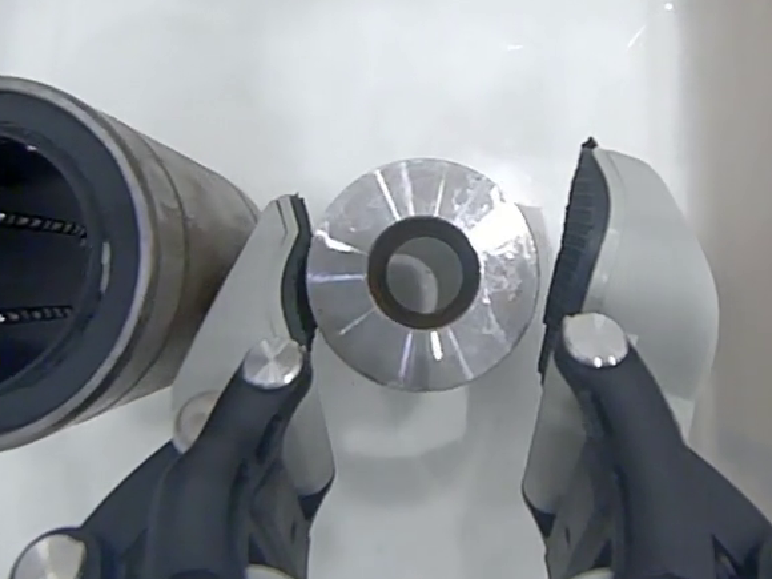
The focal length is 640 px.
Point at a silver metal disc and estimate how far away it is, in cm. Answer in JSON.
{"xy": [423, 262], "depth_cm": 10.6}
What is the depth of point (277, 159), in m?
0.158
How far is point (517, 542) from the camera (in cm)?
14.8
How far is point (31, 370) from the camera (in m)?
0.082
